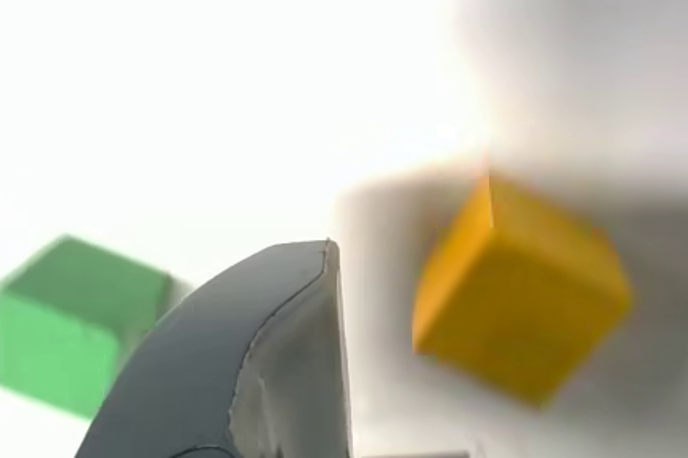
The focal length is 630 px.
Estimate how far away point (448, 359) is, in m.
0.166
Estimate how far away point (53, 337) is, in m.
0.188
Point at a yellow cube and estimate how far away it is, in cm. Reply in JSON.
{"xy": [522, 292], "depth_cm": 15.2}
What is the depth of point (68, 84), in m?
0.187
